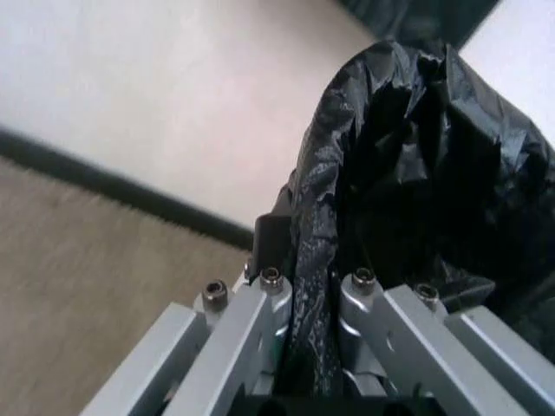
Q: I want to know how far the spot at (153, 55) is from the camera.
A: I'd estimate 328mm.
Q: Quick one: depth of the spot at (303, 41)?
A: Approximately 327mm.
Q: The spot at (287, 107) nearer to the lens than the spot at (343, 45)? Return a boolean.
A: false
